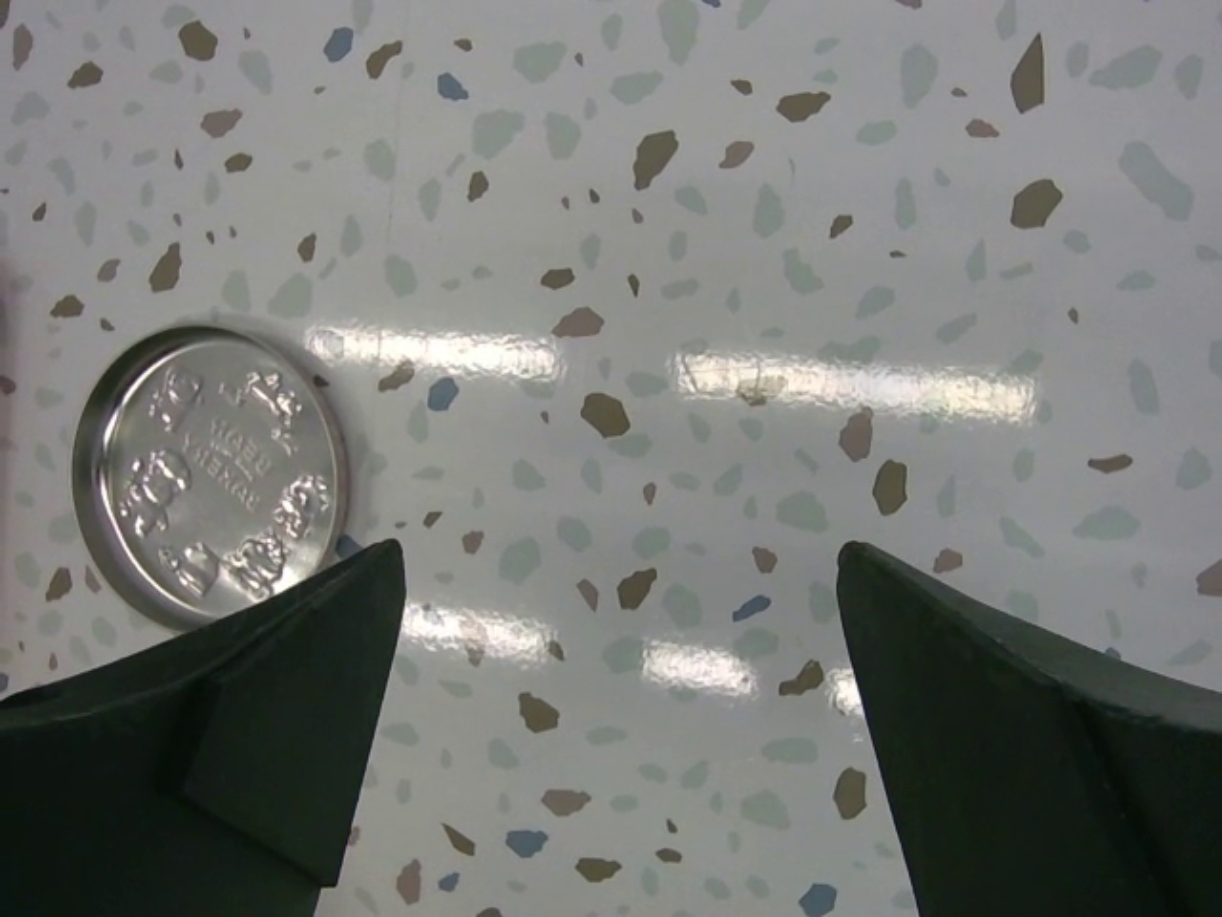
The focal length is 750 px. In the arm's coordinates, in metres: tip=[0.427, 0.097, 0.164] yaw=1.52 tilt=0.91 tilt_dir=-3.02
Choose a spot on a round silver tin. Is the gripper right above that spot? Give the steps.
Round silver tin: at (210, 469)
Where the gripper would land: (705, 520)
Error right in the image ~ -0.223 m
Error up in the image ~ 0.021 m
Image right, in the arm's axes = (cos(yaw), sin(yaw)) = (cos(1.52), sin(1.52)) = (0.051, 0.999)
Image up, in the arm's axes = (-sin(yaw), cos(yaw)) = (-0.999, 0.051)
Move = error right * image right + error up * image up = -0.223 * (0.051, 0.999) + 0.021 * (-0.999, 0.051) = (-0.032, -0.222) m
New position = tip + move = (0.427, 0.097) + (-0.032, -0.222) = (0.395, -0.125) m
Distance to move = sqrt((-0.032)**2 + (-0.222)**2) = 0.224 m
Lined up (within 0.02 m)? 0.224 >= 0.02, so no
